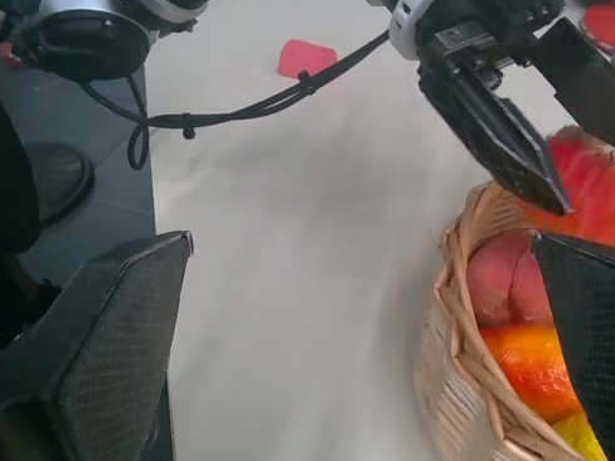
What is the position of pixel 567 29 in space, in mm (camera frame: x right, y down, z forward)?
(114, -88, 211)

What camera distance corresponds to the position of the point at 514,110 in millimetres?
177

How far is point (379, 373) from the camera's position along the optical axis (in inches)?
11.14

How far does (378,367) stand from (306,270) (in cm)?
8.4

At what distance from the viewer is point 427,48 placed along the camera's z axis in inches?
7.39

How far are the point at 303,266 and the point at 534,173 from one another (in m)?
0.192

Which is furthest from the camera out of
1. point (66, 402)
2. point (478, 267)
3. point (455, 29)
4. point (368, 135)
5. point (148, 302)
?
point (368, 135)

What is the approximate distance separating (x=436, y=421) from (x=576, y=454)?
0.257 feet

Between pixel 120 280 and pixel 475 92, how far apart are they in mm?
154

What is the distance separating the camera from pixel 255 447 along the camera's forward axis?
26.3cm

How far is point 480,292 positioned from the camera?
0.856ft

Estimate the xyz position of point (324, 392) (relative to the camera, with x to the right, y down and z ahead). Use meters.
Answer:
(0.010, 0.090, 0.279)

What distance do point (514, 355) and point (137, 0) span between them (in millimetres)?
258

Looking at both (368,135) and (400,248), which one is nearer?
(400,248)

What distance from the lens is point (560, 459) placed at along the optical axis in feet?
0.529

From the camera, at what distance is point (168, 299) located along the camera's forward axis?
0.301ft

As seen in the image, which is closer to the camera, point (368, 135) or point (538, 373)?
point (538, 373)

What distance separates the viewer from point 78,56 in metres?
0.277

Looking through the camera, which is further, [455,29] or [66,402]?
[455,29]

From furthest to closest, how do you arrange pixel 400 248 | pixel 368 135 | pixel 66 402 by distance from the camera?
pixel 368 135
pixel 400 248
pixel 66 402

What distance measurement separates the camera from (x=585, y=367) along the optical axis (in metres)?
0.080

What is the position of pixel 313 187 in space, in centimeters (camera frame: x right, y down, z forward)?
(0.5, -3.5, 39.3)

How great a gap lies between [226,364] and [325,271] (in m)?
0.088
